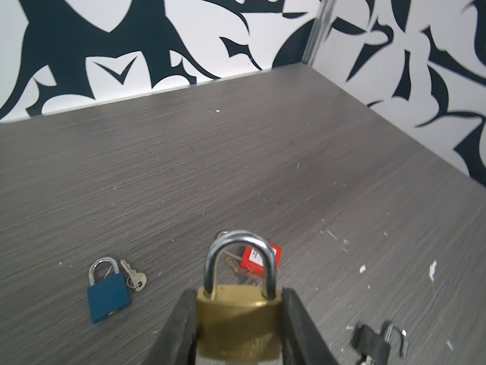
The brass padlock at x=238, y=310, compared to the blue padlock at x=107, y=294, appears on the right side in the image.
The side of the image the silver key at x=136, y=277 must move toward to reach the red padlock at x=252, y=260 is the right.
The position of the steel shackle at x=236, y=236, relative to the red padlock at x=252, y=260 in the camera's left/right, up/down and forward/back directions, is 1.9 cm left, 7.8 cm up and 19.7 cm back.
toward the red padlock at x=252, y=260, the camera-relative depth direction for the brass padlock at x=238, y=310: farther
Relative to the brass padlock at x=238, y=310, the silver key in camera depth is farther.
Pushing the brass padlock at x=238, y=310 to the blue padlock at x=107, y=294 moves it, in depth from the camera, farther
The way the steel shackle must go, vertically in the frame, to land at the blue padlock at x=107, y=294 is down.
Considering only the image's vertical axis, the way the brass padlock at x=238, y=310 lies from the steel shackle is down.
